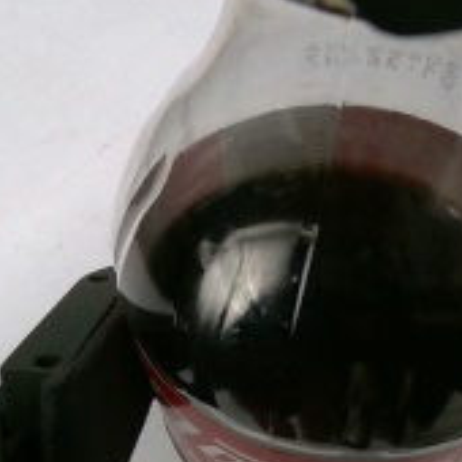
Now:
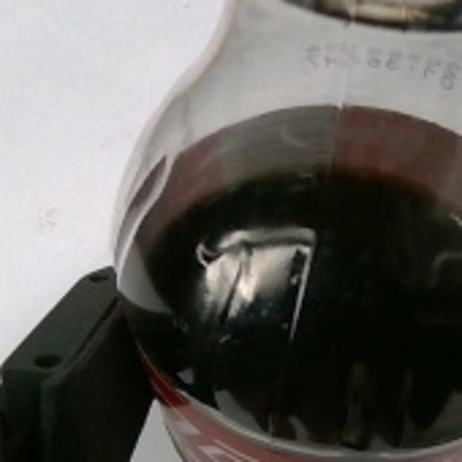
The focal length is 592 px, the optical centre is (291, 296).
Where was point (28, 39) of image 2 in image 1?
out of view
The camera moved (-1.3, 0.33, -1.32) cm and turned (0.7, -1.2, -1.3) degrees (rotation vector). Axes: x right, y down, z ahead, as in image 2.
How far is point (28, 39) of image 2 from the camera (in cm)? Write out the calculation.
In image 1: out of view, so can't triangulate
Estimated depth ~ 31.4 cm
